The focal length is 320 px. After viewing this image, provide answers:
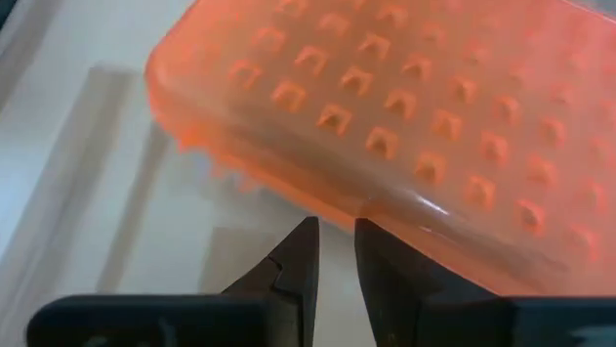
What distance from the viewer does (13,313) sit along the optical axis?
130 millimetres

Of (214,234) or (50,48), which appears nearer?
(214,234)

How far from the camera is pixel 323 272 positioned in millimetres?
146

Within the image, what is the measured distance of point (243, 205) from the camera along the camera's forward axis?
0.153 m

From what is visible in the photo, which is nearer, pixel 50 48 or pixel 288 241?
pixel 288 241

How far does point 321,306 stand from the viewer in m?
0.142

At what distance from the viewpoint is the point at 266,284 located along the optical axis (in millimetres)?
61

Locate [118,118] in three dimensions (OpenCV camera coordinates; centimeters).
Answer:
(-9.8, -2.8, 16.2)

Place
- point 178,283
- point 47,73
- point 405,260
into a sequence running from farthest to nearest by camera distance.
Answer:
point 47,73, point 178,283, point 405,260

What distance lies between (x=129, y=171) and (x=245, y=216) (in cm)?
6.1

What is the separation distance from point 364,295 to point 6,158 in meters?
0.177

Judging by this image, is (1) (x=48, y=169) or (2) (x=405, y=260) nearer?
(2) (x=405, y=260)

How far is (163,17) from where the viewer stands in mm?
184

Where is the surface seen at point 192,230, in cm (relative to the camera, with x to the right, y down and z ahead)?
(-5.4, 2.6, 14.7)

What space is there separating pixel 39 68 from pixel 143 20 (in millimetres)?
60

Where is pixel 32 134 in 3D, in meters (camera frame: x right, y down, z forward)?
(-0.137, -0.019, 0.155)

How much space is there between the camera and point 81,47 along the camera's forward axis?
0.569ft

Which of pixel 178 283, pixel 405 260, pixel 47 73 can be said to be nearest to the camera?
pixel 405 260

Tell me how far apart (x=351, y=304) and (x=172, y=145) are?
0.381 ft

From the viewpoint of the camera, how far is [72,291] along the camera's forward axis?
0.442ft

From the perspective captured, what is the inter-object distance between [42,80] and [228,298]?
0.194 meters

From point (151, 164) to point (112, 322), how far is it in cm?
13.4

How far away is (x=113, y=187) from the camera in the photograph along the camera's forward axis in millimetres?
151
